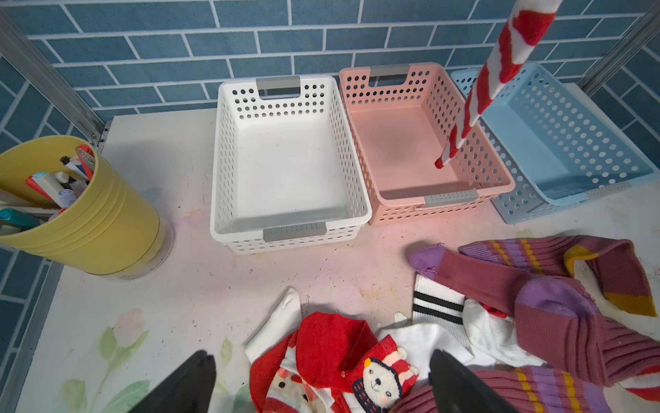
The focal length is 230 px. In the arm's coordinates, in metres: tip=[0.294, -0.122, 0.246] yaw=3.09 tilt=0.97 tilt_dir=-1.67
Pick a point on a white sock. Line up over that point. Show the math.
White sock: at (285, 320)
Spot straight below the gripper: (311, 355)
Offset right in the image ≈ -0.035 m
Offset up in the image ≈ 0.038 m
Image right, in the arm's axes = (cos(yaw), sin(yaw)) = (cos(3.09), sin(3.09)) = (-0.999, 0.052)
Image up, in the arm's axes = (-sin(yaw), cos(yaw)) = (-0.052, -0.999)
Move = offset right × image right + offset up × image up = -0.035 × (-0.999, 0.052) + 0.038 × (-0.052, -0.999) = (0.033, -0.040) m
New position = tip + move = (0.294, -0.122) + (0.033, -0.040) = (0.327, -0.162) m
Distance to move = √(0.033² + (-0.040)²) = 0.052 m
Lined up before the move (within 0.02 m)? 0.052 ≥ 0.02, so no
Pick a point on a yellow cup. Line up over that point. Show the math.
Yellow cup: at (108, 235)
Spot straight below the gripper: (311, 355)
Offset right in the image ≈ -0.231 m
Offset up in the image ≈ 0.111 m
Image right, in the arm's axes = (cos(yaw), sin(yaw)) = (cos(3.09), sin(3.09)) = (-0.999, 0.052)
Image up, in the arm's axes = (-sin(yaw), cos(yaw)) = (-0.052, -0.999)
Move = offset right × image right + offset up × image up = -0.231 × (-0.999, 0.052) + 0.111 × (-0.052, -0.999) = (0.225, -0.123) m
New position = tip + move = (0.294, -0.122) + (0.225, -0.123) = (0.519, -0.245) m
Distance to move = √(0.225² + (-0.123)²) = 0.256 m
Lined up before the move (within 0.02 m)? 0.256 ≥ 0.02, so no
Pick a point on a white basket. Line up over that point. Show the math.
White basket: at (289, 191)
Spot straight below the gripper: (311, 355)
Offset right in the image ≈ -0.041 m
Offset up in the image ≈ 0.238 m
Image right, in the arm's axes = (cos(yaw), sin(yaw)) = (cos(3.09), sin(3.09)) = (-0.999, 0.052)
Image up, in the arm's axes = (-sin(yaw), cos(yaw)) = (-0.052, -0.999)
Move = offset right × image right + offset up × image up = -0.041 × (-0.999, 0.052) + 0.238 × (-0.052, -0.999) = (0.029, -0.240) m
New position = tip + move = (0.294, -0.122) + (0.029, -0.240) = (0.323, -0.362) m
Distance to move = √(0.029² + (-0.240)²) = 0.242 m
Lined up before the move (within 0.02 m)? 0.242 ≥ 0.02, so no
